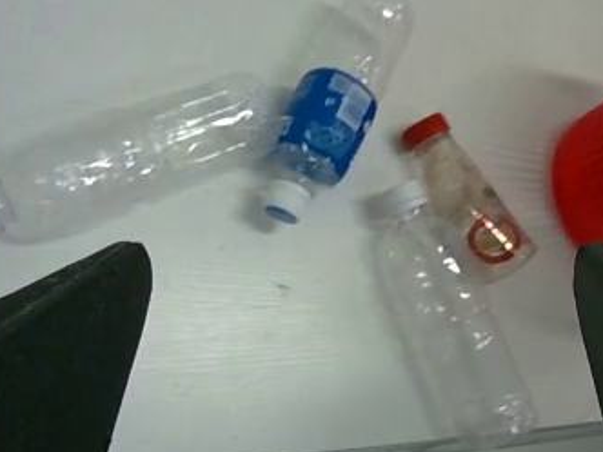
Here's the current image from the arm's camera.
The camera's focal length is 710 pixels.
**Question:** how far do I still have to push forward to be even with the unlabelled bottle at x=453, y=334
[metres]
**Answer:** 0.187 metres more.

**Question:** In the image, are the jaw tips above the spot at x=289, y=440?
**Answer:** Yes.

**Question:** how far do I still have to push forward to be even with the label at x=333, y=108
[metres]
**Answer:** 0.281 metres more.

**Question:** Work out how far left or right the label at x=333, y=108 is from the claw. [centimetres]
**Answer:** It comes to 3.3 centimetres to the left.

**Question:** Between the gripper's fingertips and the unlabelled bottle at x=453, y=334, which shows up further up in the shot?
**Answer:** The gripper's fingertips are further up in the shot.

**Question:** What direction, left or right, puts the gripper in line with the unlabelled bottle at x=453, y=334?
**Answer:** Right for the unlabelled bottle at x=453, y=334.

